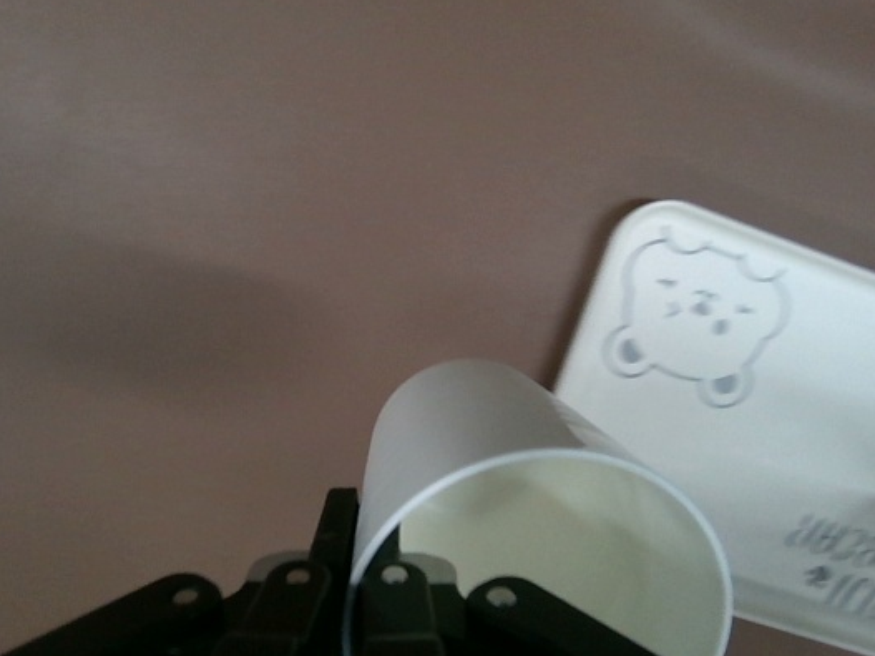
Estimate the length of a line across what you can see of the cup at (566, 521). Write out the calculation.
Actual span ≈ 7.0 cm
Edges: (358, 528), (703, 517)
Span in the image = √((703 − 358)² + (528 − 517)²) = 345 px
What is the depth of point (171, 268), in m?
0.353
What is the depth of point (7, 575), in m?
0.368
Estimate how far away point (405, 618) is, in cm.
10.4
